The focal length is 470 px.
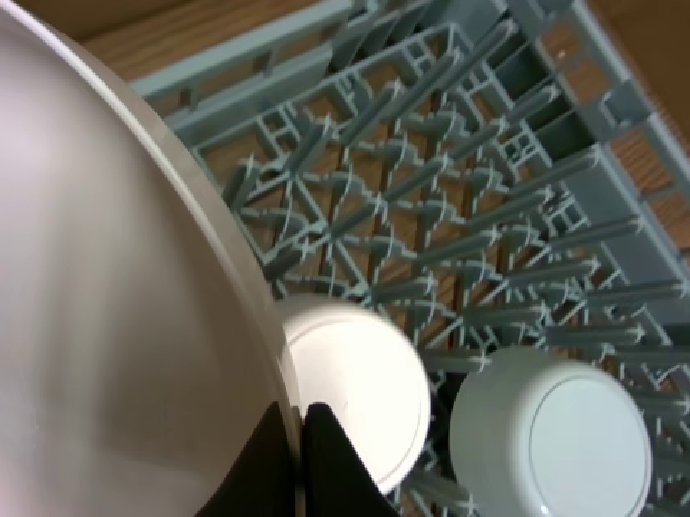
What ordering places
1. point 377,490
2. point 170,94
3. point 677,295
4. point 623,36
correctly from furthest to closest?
1. point 623,36
2. point 677,295
3. point 170,94
4. point 377,490

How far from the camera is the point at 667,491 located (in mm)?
364

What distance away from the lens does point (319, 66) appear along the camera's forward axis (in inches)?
12.49

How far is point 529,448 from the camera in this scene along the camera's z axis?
263 mm

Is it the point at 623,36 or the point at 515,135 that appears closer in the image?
the point at 515,135

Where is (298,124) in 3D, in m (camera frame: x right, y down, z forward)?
(-0.035, -0.098, 0.338)

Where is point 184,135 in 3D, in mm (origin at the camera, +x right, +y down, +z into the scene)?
(-101, -77, 283)

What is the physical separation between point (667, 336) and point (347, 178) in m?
0.313

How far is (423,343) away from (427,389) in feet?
0.337

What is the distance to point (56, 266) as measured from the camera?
10.3 cm

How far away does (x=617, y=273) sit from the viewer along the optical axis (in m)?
0.421

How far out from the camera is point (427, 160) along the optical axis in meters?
0.377

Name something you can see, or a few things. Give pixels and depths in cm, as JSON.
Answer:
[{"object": "plate", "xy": [15, 287], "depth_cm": 10.6}, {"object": "rack", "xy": [489, 187], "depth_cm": 38.8}]

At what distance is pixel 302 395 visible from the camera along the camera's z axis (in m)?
0.227

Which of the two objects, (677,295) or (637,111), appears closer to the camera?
(637,111)

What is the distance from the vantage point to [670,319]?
0.416 m

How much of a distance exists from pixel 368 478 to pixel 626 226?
1.300 feet
